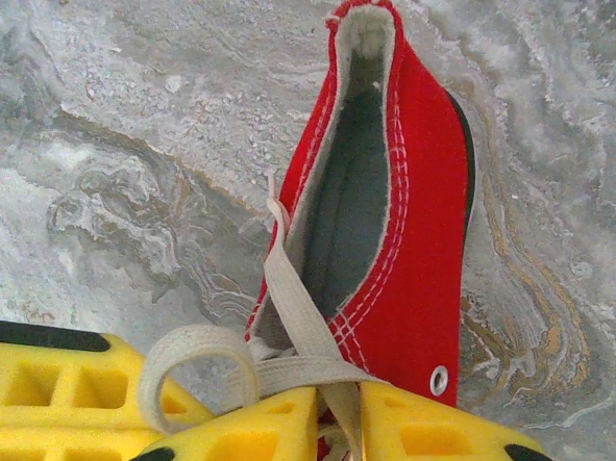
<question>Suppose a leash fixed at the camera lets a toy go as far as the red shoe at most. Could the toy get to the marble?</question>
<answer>No</answer>
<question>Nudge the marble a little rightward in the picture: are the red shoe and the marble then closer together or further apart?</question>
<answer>Closer together</answer>
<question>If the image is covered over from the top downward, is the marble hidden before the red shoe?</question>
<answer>Yes</answer>
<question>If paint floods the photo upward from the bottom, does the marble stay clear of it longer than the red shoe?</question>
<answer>Yes</answer>
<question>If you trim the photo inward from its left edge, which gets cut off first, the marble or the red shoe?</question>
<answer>The marble</answer>
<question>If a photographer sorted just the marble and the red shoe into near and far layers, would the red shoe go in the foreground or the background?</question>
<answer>The foreground</answer>
